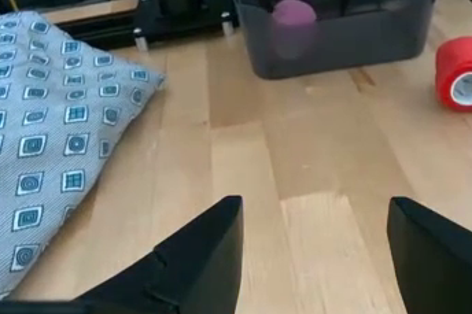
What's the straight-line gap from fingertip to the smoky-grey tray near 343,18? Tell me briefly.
Roughly 352 mm.
